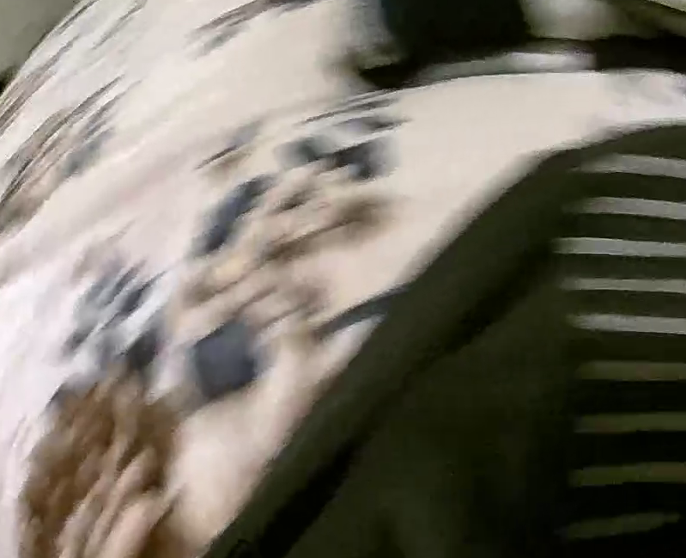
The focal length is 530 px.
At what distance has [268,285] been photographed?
0.227 metres

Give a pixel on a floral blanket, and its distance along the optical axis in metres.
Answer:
(127, 316), 0.251 metres

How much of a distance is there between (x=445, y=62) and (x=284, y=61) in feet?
0.351

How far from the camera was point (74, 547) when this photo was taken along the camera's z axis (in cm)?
19.6

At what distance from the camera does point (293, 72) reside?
0.305 metres

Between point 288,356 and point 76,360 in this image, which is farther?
point 76,360

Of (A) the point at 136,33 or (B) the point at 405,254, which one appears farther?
(A) the point at 136,33

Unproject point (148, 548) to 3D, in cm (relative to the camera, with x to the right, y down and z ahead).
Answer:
(-8.4, 10.1, 18.4)

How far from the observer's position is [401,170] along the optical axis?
236 millimetres

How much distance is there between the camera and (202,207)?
0.888ft

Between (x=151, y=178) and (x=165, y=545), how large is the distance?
0.680 ft

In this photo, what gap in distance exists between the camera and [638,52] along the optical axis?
22.4 centimetres

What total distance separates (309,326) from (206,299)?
0.058 m

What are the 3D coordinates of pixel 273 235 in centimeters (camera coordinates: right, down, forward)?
(-3.2, -2.0, 24.2)

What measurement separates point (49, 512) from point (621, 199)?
0.288 metres

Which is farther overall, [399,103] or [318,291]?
[399,103]

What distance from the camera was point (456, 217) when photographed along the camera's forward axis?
212 millimetres

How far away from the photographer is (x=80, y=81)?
0.476 metres
